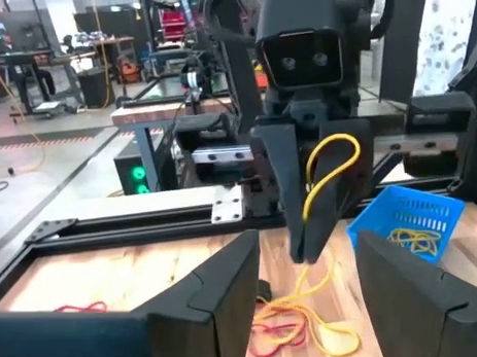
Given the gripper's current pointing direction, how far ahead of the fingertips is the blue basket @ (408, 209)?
About 37.8 cm.
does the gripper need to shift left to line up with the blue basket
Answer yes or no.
No.
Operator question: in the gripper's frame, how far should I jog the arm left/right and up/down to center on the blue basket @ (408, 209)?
18.5 cm to the right, 15.2 cm down.
